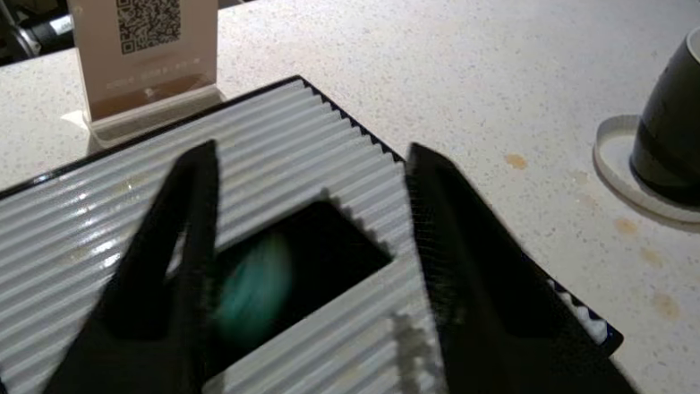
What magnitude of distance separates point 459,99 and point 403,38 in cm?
9.3

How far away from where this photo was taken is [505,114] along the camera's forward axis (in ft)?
1.586

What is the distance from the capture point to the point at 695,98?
38.6 centimetres

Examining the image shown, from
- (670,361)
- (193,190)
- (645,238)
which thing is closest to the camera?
(193,190)

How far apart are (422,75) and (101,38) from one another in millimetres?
264

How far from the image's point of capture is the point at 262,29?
51.2 cm

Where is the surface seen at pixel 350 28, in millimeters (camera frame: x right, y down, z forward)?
(-1, -153, 535)

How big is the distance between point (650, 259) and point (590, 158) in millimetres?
91

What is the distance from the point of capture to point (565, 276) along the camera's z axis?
1.246 feet

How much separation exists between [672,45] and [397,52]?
27.6cm

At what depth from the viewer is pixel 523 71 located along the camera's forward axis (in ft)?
1.741

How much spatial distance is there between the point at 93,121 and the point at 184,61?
7.7 centimetres

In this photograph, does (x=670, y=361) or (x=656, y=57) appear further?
(x=656, y=57)

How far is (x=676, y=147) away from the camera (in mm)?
412

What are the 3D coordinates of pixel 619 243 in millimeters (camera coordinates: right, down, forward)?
(173, 30, 407)

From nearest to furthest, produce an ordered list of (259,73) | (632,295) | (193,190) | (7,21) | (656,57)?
(193,190) → (632,295) → (259,73) → (656,57) → (7,21)

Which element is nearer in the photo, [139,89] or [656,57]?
[139,89]

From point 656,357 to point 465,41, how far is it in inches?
12.29

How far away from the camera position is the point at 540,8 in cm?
61.5

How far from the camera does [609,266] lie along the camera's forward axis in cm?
39.0

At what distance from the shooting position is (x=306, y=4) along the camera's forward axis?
21.80 inches

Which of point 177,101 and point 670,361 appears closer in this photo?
point 670,361

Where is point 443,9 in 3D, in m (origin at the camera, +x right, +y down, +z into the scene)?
(0.089, -0.183, 0.587)
